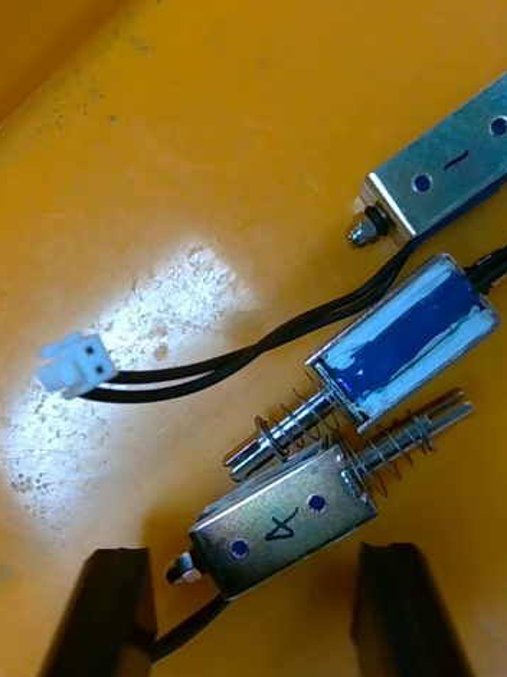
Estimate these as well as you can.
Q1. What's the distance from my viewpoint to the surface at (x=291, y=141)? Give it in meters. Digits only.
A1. 0.107

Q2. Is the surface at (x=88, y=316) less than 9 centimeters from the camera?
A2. No

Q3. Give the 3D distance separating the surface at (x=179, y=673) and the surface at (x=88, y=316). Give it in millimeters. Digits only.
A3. 72

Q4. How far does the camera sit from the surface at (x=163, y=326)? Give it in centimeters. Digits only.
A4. 11.2

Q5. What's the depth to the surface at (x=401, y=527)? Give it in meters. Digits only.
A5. 0.108

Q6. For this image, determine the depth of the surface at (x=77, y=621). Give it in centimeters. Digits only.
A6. 8.9

